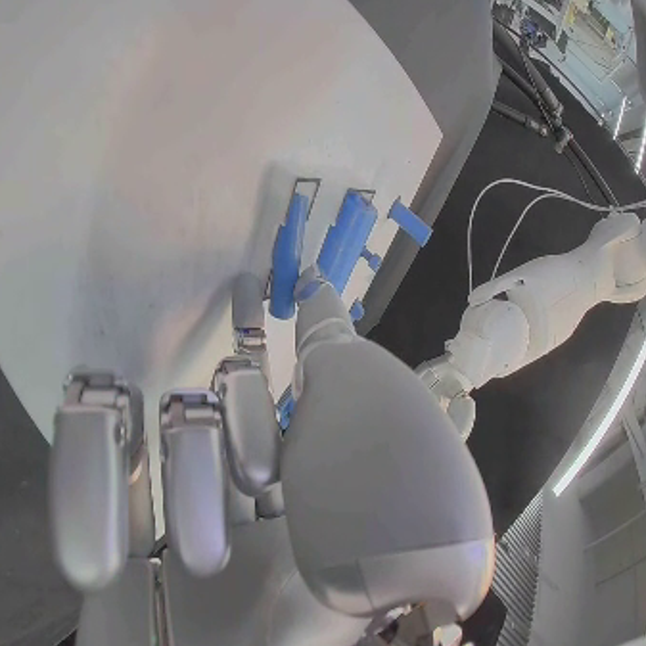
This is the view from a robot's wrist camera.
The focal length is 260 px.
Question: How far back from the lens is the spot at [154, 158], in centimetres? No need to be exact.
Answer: about 6 centimetres

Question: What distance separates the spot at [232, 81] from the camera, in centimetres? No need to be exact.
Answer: about 7 centimetres

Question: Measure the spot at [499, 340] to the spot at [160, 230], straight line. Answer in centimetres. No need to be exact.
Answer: about 39 centimetres

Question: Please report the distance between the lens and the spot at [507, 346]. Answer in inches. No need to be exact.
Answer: about 13 inches

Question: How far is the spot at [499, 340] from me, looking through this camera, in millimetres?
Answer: about 323 millimetres

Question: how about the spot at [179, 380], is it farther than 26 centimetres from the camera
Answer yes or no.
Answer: no

